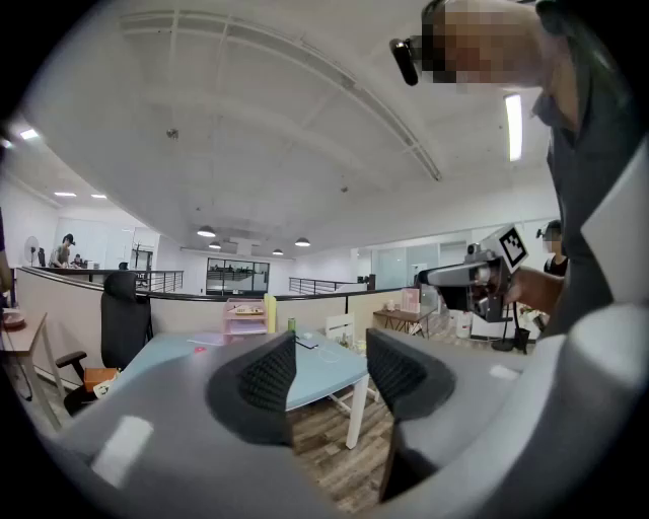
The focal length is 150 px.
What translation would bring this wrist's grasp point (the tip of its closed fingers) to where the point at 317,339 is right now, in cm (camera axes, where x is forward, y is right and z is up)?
(93.7, -7.0, -56.3)

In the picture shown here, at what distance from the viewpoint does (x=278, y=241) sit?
7.276 metres

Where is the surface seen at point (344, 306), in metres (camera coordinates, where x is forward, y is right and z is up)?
(1.694, 0.207, -0.581)

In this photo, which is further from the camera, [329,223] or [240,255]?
[240,255]

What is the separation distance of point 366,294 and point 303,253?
5.734 m

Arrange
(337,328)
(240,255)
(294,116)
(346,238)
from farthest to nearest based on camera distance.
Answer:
(240,255)
(346,238)
(294,116)
(337,328)

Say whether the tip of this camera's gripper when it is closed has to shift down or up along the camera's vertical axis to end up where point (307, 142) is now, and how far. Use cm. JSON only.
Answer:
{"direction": "up", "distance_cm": 211.7}

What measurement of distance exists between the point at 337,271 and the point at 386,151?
4356mm

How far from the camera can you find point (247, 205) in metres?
4.673

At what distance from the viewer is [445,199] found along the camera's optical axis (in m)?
2.792

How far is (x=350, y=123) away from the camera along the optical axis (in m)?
2.038

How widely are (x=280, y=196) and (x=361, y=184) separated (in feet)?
7.893

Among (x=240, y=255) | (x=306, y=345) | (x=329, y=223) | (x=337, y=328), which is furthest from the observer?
(x=240, y=255)

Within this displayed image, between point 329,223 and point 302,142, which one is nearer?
point 302,142

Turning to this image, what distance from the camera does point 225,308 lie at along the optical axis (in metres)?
0.749

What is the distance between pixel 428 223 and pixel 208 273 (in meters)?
8.452

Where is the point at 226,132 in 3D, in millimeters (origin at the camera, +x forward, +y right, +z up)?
(2007, -1805, 2251)

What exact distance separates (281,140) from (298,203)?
242.2 cm

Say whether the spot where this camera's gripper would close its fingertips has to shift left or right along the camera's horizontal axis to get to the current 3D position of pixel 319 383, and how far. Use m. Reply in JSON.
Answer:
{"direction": "left", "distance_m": 0.036}

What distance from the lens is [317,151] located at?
2.611 metres

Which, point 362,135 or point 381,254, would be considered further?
point 381,254

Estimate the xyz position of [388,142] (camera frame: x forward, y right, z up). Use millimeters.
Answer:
(2349, 1172, 2137)

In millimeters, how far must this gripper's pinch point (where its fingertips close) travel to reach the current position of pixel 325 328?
1578

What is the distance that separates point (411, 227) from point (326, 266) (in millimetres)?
3761

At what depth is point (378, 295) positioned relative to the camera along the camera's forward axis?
2.059 m

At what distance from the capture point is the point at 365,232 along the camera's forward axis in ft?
14.728

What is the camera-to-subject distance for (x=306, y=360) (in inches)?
29.30
